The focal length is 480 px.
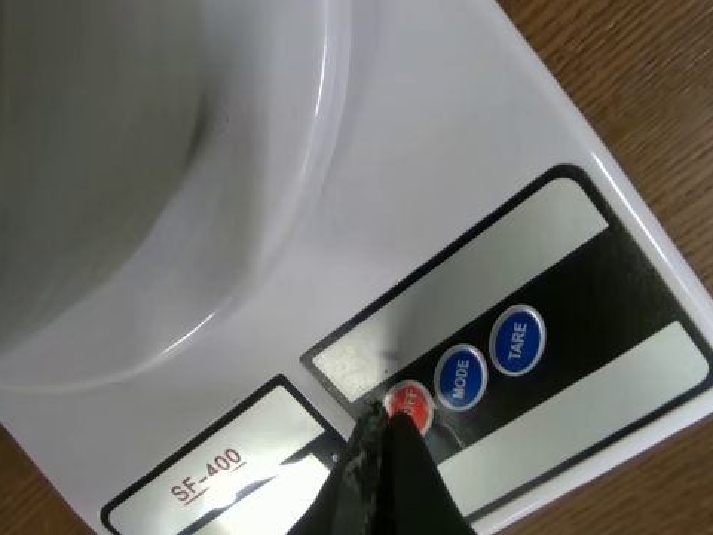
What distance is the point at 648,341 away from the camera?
0.09m

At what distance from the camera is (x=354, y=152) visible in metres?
0.09

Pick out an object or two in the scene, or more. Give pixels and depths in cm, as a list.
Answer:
- white scale (574, 179): 8.5 cm

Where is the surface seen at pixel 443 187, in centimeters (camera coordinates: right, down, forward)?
(1.7, -1.5, 9.1)

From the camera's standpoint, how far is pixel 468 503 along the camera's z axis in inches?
4.29

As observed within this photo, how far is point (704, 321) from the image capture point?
87 millimetres

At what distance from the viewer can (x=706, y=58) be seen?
0.09m

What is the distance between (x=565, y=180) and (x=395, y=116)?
0.109ft

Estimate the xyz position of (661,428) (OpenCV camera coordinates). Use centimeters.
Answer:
(6.4, 3.4, 9.5)

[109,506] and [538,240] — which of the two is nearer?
[538,240]

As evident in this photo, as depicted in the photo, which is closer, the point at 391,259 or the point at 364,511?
the point at 364,511

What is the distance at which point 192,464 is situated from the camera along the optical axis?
0.391ft

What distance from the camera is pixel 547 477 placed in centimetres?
10.4

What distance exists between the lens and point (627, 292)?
3.47 inches

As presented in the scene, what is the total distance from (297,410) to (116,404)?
0.147 feet

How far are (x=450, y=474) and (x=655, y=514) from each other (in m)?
0.06

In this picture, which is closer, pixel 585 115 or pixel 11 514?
pixel 585 115
